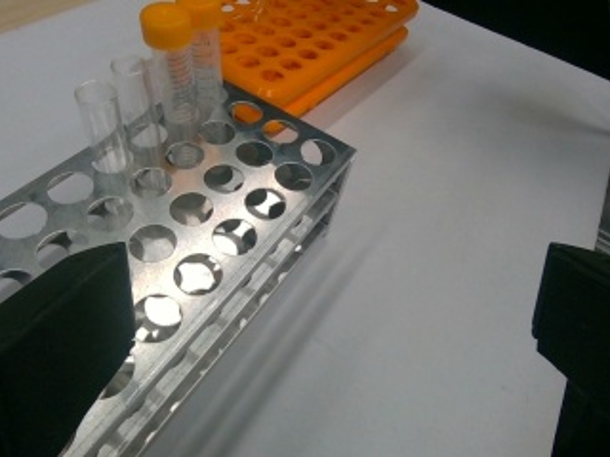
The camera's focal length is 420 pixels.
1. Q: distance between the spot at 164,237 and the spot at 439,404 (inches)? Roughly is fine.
7 in
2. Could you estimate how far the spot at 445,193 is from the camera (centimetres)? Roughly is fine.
32 cm
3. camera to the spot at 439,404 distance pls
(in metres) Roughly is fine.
0.22 m
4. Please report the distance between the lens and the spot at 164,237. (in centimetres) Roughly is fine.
17 cm
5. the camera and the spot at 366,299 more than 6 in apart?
yes
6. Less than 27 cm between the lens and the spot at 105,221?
yes
